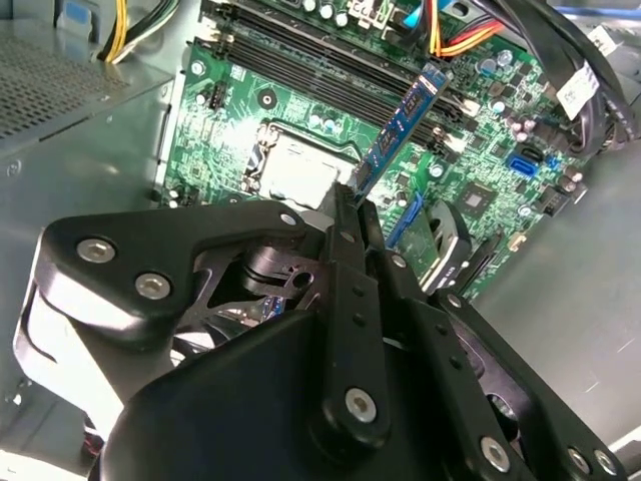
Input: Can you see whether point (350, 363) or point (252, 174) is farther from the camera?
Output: point (252, 174)
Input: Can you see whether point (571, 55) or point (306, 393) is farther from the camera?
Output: point (571, 55)
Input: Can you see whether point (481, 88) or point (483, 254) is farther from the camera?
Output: point (483, 254)
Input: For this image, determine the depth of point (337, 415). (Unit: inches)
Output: 2.4
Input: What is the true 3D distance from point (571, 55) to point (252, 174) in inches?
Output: 7.1
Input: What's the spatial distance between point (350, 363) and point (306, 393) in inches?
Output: 0.4
